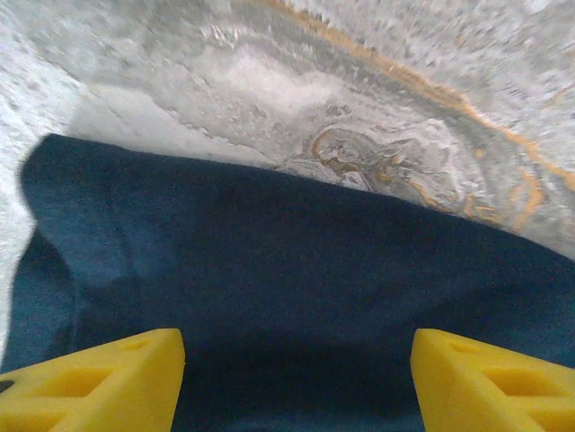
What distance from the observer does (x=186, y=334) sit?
128 mm

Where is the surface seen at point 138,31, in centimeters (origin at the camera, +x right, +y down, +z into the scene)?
(-5.0, -6.0, 11.4)

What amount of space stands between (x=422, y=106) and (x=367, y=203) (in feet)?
0.118

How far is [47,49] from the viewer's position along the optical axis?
0.117 m

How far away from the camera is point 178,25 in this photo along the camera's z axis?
4.44 inches

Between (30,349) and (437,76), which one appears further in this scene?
(30,349)

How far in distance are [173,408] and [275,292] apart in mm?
47

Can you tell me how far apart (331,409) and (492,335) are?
0.063 meters

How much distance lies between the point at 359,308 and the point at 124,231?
0.085m

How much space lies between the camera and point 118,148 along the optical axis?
4.75 inches

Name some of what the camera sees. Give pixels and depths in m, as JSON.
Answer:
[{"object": "navy cloth", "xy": [269, 243], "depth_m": 0.120}]

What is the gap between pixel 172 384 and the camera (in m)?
0.087

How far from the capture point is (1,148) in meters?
0.126

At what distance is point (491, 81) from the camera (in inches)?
4.35

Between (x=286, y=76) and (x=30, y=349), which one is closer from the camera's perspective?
(x=286, y=76)

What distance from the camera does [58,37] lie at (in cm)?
11.6

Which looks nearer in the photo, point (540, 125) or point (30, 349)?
point (540, 125)

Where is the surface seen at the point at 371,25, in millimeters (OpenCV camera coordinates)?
(25, -59, 109)
